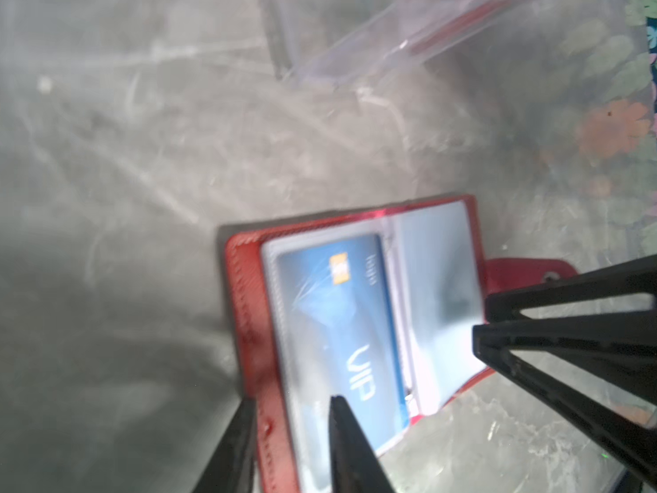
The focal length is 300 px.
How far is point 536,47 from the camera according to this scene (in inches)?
10.58

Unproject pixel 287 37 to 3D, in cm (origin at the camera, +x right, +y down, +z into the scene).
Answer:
(-1.8, -8.4, 12.6)

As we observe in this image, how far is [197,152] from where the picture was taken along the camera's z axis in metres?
0.102

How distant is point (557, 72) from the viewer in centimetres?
29.1

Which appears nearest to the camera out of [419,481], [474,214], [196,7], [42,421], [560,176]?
[42,421]

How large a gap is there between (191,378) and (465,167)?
0.621ft

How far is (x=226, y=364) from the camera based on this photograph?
4.18 inches

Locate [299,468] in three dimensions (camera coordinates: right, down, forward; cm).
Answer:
(-1.2, 8.3, 11.9)

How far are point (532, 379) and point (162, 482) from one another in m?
0.151

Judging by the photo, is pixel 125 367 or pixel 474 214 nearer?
pixel 125 367

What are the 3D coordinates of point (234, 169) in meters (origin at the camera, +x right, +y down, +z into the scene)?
(-0.037, -0.027, 0.110)

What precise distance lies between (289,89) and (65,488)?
14.8cm

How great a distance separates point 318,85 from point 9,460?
15.9cm

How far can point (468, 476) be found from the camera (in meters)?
0.192

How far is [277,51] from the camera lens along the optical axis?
0.123 m

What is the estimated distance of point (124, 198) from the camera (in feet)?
0.291

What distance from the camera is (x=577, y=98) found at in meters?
0.317

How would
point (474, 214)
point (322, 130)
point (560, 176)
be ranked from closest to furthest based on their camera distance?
point (322, 130) < point (474, 214) < point (560, 176)

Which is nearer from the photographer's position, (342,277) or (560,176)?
(342,277)

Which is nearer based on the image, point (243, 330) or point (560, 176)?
point (243, 330)

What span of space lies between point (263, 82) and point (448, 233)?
0.405 ft

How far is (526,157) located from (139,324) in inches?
10.99

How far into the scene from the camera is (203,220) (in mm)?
103
